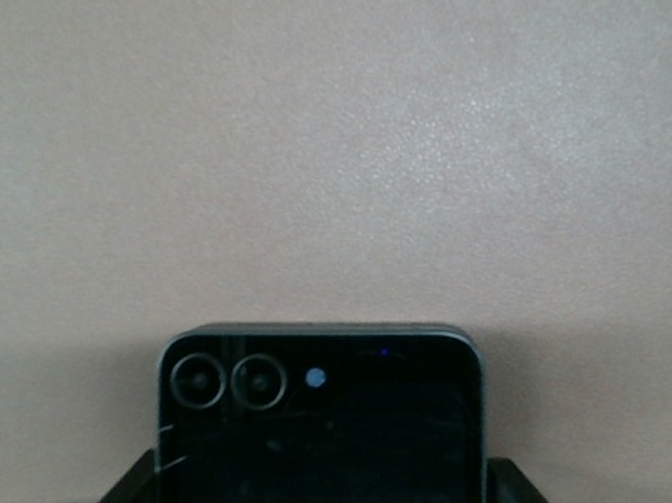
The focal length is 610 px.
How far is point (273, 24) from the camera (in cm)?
14.6
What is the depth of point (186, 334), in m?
0.13
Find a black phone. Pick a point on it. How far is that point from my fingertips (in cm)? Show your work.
Where the fingertips would meet: at (331, 468), depth ≈ 16.4 cm
Black phone: at (321, 462), depth ≈ 13.0 cm
Ahead = object depth − fingertip depth = 13.0 − 16.4 = -3.4 cm
Right of the fingertips ≈ 0.0 cm
Down from the fingertips ≈ -1.4 cm
Total distance = √(ahead² + right² + down²) = √((-3.4)² + 0.0² + (-1.4)²) = 3.7 cm
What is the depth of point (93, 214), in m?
0.15
